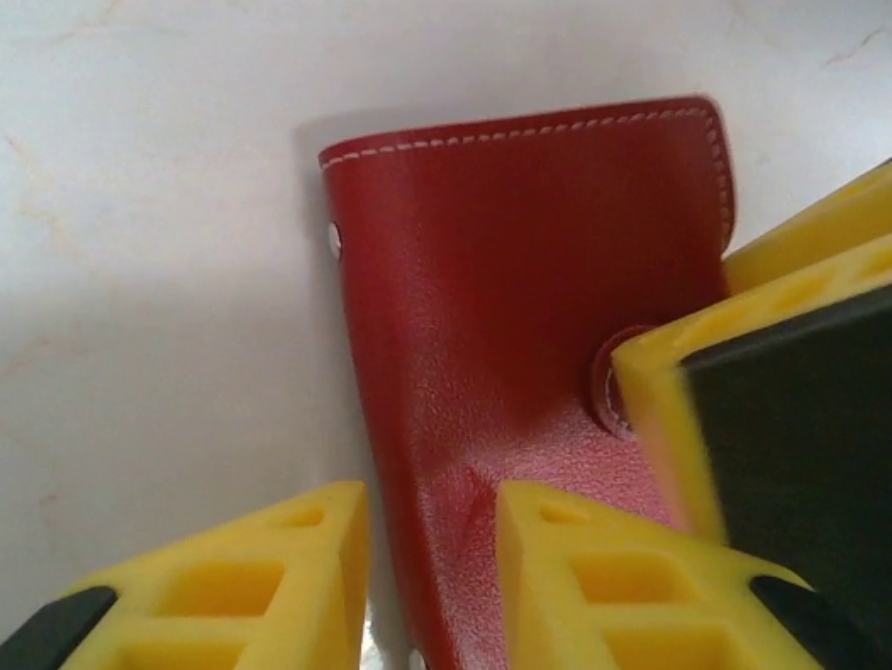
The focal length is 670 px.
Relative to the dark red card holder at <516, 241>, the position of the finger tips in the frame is lower.
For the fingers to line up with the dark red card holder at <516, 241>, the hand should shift 0.6 inches right.
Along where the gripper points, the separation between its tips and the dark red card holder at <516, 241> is 1.5 inches.
